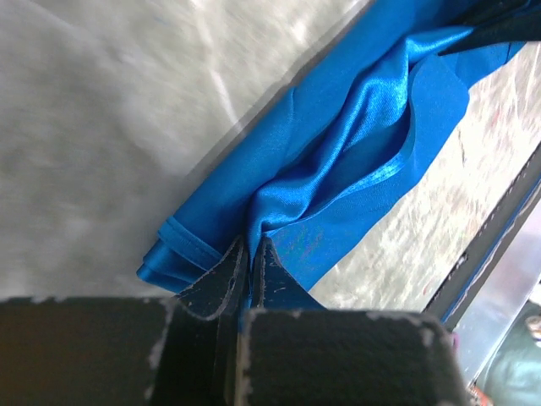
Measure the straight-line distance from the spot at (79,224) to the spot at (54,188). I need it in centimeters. I get 1.5cm.
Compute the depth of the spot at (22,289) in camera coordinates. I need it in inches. Its depth is about 4.2in.
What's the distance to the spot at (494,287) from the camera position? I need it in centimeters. It's roughly 49.2cm from the lens.
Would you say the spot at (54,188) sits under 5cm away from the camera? no
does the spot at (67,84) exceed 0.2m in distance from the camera no
